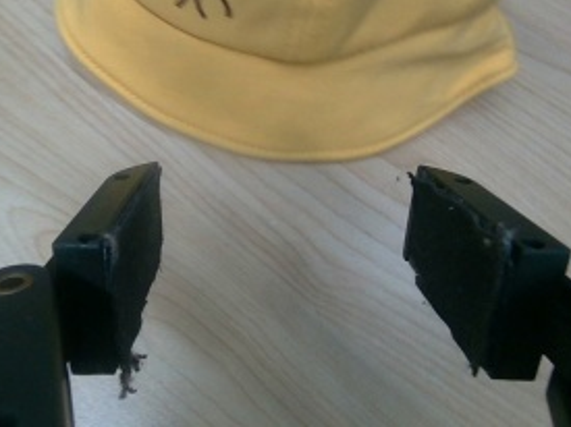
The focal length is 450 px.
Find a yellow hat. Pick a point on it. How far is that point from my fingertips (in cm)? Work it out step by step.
Where the fingertips would meet: pixel (275, 204), depth ≈ 11.2 cm
Yellow hat: pixel (297, 42), depth ≈ 15.5 cm
Ahead = object depth − fingertip depth = 15.5 − 11.2 = 4.3 cm
Right of the fingertips ≈ 1.1 cm
Down from the fingertips ≈ -5.3 cm
Straight-line distance = √(ahead² + right² + down²) = √(4.3² + 1.1² + (-5.3)²) = 6.9 cm
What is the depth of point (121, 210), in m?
0.079
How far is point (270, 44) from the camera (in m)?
0.157
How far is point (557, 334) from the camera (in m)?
0.068
